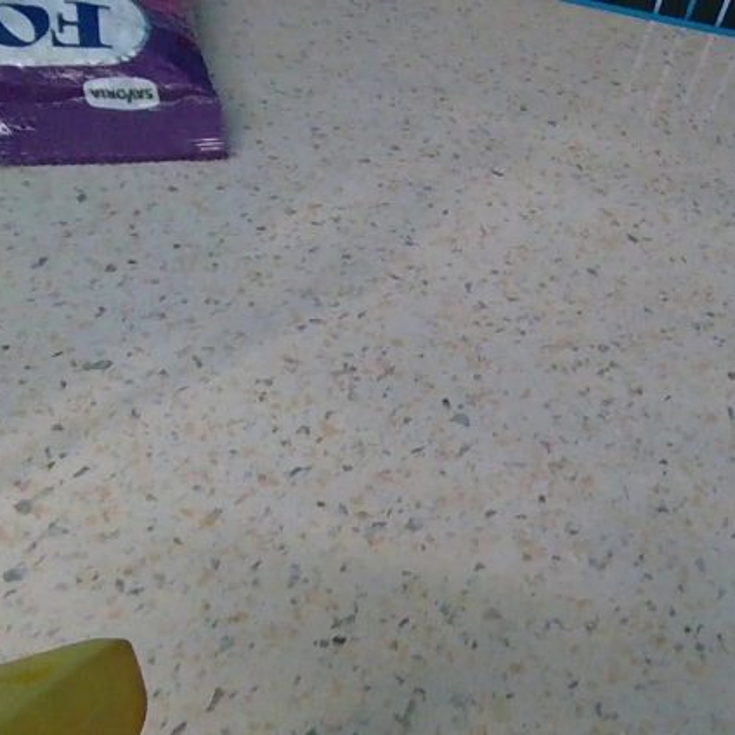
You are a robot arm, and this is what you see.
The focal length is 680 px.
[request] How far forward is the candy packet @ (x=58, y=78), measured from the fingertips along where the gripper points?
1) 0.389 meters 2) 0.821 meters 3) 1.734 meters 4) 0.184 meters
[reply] 4
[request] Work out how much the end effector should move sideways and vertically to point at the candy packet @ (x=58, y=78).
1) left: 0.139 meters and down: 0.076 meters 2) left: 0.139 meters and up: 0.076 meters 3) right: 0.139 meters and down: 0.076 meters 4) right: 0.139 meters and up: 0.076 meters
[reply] 2
